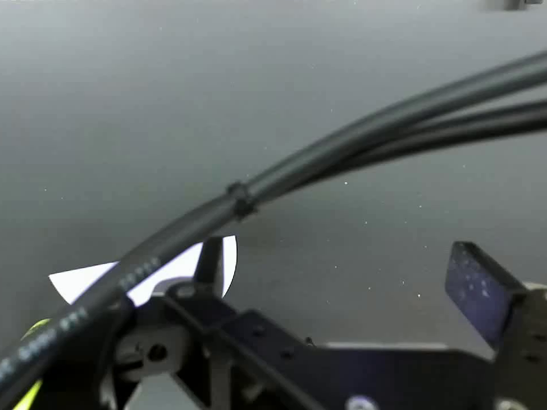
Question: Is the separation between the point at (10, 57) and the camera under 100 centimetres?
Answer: Yes

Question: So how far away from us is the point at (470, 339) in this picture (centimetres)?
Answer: 60.3 centimetres

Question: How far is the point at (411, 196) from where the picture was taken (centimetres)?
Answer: 53.7 centimetres

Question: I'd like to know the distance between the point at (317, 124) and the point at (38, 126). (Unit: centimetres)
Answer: 33.7 centimetres

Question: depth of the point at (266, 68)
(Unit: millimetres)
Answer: 485 millimetres

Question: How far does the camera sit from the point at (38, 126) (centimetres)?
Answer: 49.7 centimetres

